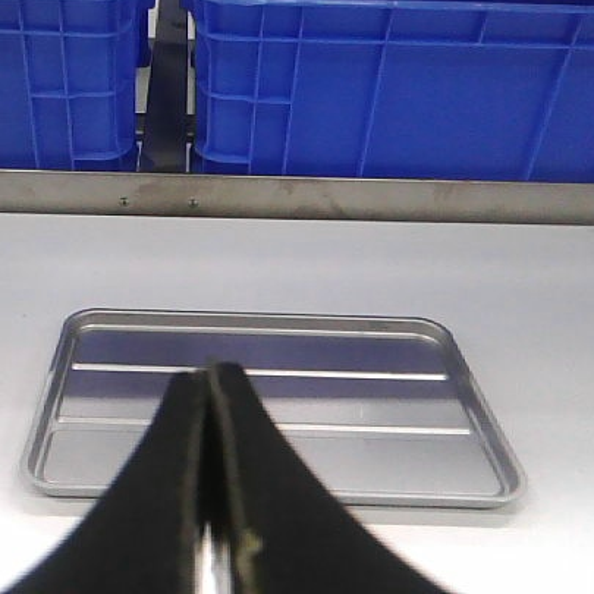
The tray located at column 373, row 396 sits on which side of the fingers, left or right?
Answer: Right.
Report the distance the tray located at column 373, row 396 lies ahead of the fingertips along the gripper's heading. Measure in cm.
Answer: 24.4cm.
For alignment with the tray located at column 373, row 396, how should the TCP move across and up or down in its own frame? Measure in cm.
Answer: 9.4cm right and 15.8cm down.
